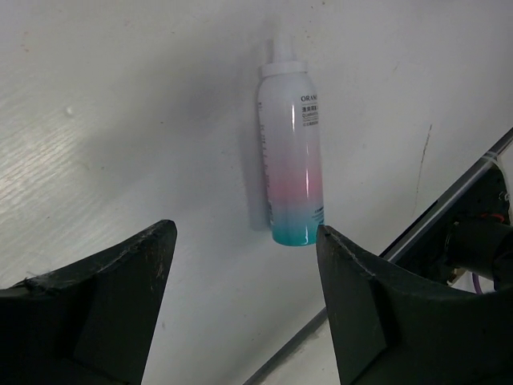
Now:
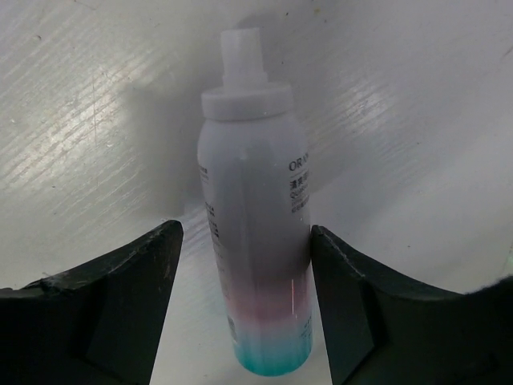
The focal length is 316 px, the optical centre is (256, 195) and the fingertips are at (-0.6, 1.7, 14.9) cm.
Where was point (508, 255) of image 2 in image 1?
[416, 195]
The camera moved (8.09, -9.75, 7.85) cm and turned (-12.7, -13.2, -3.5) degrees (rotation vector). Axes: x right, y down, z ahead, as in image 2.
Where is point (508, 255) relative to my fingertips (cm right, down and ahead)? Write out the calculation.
Match in image 1: (416, 195)
Lens distortion: small
Corrected for the turn = (416, 195) rotated by (12.7, 13.2, 3.5) degrees = (529, 132)
Shift in y = 132 - 255 = -123 px
Pixels from centre = 132 - 195 = -63 px
Depth = (focal length × move down - pixels from centre × move ahead) / shift = (316 × (-9.75) - (-63) × 7.85) / (-123) = (-3081 - (-494.55)) / (-123) = -2586.45 / (-123) = 21.0 cm
Right of the camera ≈ 17.0 cm
Down from the camera ≈ 4.0 cm
Offset = (right, down, depth) - fingertips = (17.0, 4.0, 21.0) - (-0.6, 1.7, 14.9) = (17.6, 2.3, 6.1) cm
Is that point where the fingertips would close? no
